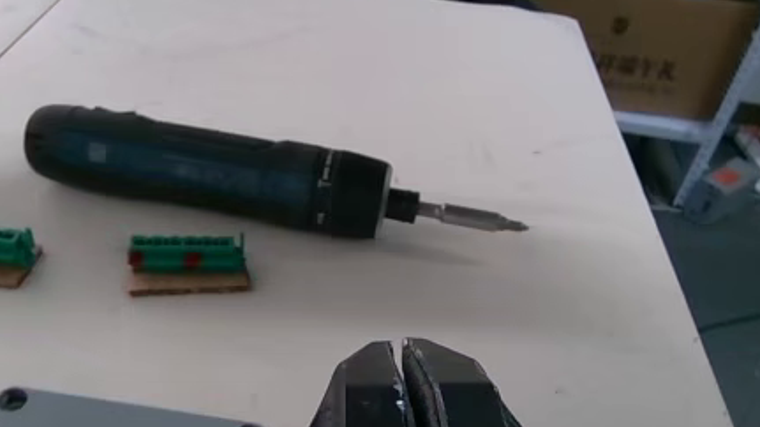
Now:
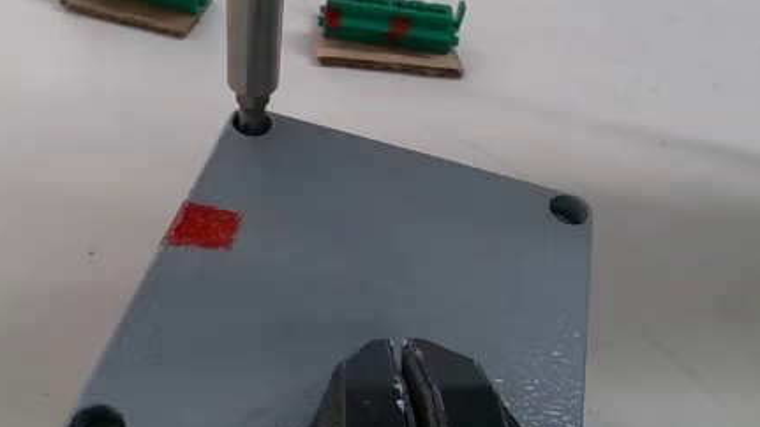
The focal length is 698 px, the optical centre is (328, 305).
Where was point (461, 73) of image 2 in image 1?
[249, 287]
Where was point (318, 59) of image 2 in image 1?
[129, 292]
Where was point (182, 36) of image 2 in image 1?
[15, 287]
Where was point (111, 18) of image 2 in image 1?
out of view
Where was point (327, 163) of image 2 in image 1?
[67, 425]
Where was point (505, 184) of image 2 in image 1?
[204, 421]
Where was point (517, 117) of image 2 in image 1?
[295, 319]
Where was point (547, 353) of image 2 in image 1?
out of view
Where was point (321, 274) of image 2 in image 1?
out of view
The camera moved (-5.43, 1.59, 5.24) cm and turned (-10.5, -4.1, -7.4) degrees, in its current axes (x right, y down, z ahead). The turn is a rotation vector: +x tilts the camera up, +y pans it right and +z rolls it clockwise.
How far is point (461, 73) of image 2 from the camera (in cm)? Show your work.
In image 1: (249, 287)
Lens distortion: small
Corrected for the turn = (249, 287) rotated by (10.5, 4.1, 7.4) degrees = (309, 151)
Parallax in x = 309 - 461 = -152 px
Pixels from centre = 309 - 328 = -19 px
Depth = (focal length * move right - pixels from centre * move ahead) / parallax = (698 * (-5.43) - (-19) * 5.24) / (-152) = (-3790.14 - (-99.56)) / (-152) = -3690.58 / (-152) = 24.3 cm
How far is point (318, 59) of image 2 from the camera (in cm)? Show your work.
In image 1: (129, 292)
Lens distortion: small
Corrected for the turn = (129, 292) rotated by (10.5, 4.1, 7.4) degrees = (190, 141)
Parallax in x = 190 - 318 = -128 px
Pixels from centre = 190 - 328 = -138 px
Depth = (focal length * move right - pixels from centre * move ahead) / parallax = (698 * (-5.43) - (-138) * 5.24) / (-128) = (-3790.14 - (-723.12)) / (-128) = -3067.02 / (-128) = 24.0 cm
